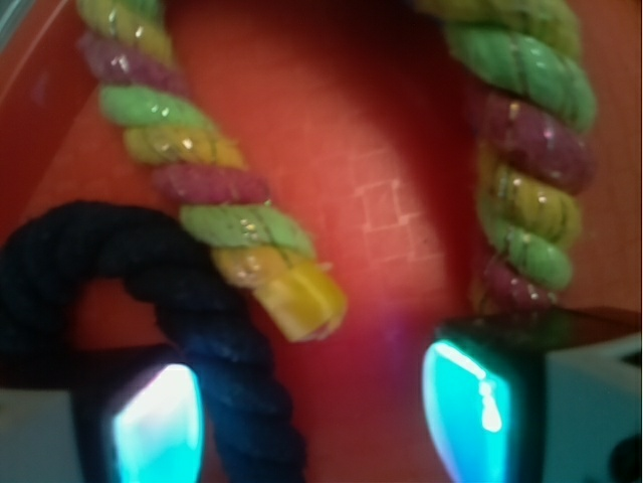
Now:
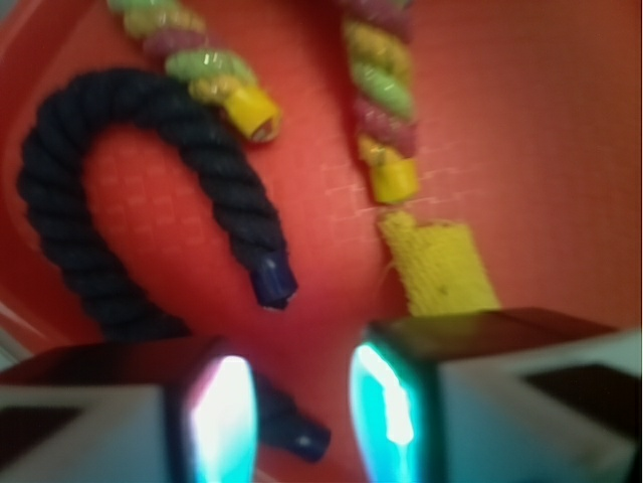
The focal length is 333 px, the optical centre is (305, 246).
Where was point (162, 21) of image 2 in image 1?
moved
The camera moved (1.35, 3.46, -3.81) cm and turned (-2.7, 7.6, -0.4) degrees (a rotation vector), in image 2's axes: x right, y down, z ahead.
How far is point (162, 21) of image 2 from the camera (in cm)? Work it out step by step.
Same point in image 1: it moved, so can't triangulate
Estimated depth ≈ 9.8 cm
